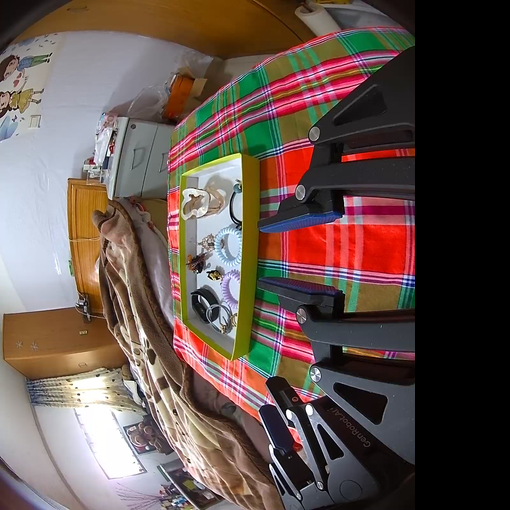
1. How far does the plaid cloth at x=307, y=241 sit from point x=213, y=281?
17.6 cm
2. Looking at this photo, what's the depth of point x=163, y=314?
59.2 cm
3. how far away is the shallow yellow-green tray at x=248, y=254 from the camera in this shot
22.9 cm
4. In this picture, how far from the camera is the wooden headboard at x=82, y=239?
124.8 cm
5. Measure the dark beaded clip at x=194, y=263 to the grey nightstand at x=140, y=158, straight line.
70.7 cm
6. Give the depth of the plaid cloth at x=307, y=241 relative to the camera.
18.8 cm
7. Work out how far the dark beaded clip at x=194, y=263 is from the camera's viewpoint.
33.1 cm
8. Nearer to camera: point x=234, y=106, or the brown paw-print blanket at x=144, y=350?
point x=234, y=106
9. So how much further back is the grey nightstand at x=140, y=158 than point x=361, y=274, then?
63.4 cm
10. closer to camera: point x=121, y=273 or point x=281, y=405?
point x=281, y=405
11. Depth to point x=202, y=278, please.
34.5 cm
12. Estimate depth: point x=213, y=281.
32.3 cm
